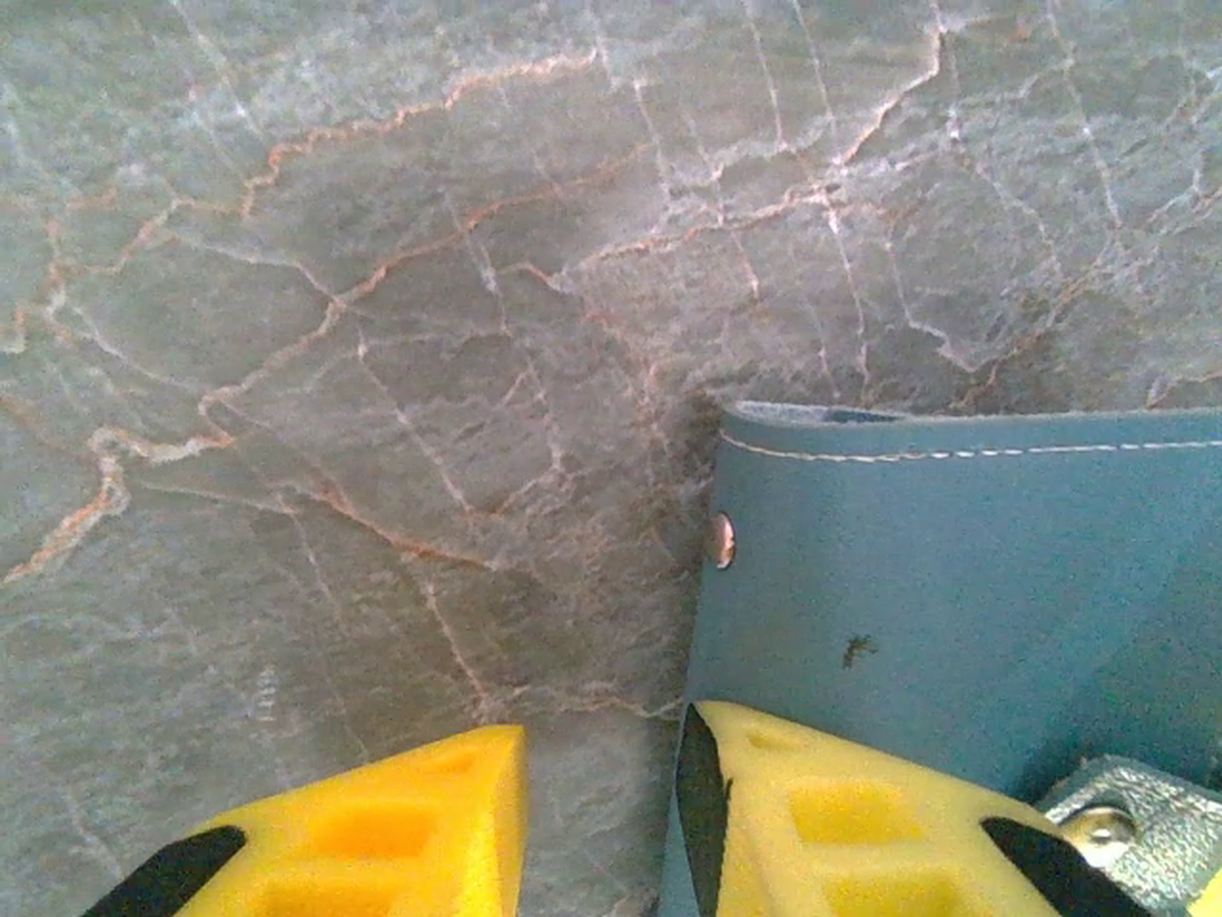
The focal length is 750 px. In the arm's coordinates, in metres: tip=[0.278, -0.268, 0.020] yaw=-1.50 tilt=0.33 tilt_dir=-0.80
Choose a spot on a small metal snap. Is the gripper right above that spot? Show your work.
Small metal snap: pixel (718, 543)
Where the gripper would land: (596, 702)
Gap right in the picture ~ 0.013 m
Gap up in the picture ~ 0.025 m
Picture right, in the arm's axes = (cos(yaw), sin(yaw)) = (cos(-1.50), sin(-1.50)) = (0.071, -0.997)
Picture up, in the arm's axes = (-sin(yaw), cos(yaw)) = (0.997, 0.071)
Move = gap right * picture right + gap up * picture up = 0.013 * (0.071, -0.997) + 0.025 * (0.997, 0.071) = (0.026, -0.011) m
New position = tip + move = (0.278, -0.268) + (0.026, -0.011) = (0.304, -0.279) m
Distance to move = sqrt(0.026**2 + (-0.011)**2) = 0.028 m
Lined up (within 0.02 m)? 0.028 >= 0.02, so no
